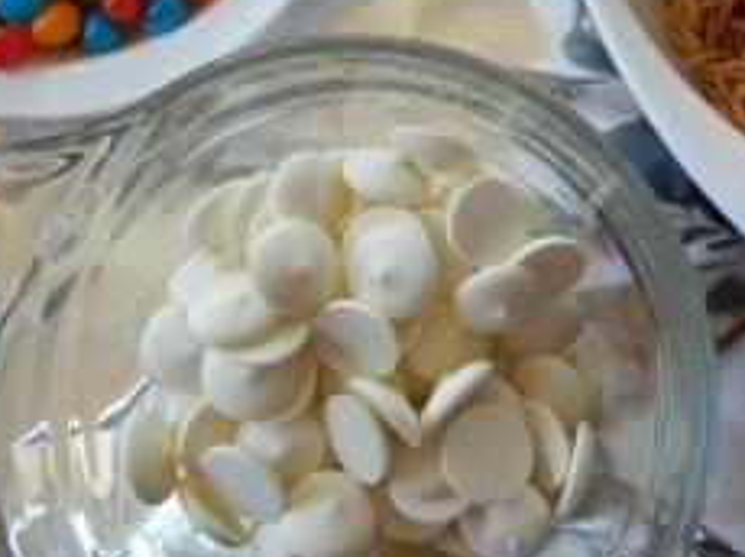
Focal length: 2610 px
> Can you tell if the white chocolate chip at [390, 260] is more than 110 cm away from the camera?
No.
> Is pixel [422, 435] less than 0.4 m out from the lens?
No.
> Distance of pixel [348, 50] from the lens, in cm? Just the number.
66.2
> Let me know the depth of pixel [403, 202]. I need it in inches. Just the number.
25.5
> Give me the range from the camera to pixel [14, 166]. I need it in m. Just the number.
0.675
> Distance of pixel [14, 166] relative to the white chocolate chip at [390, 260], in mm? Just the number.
112
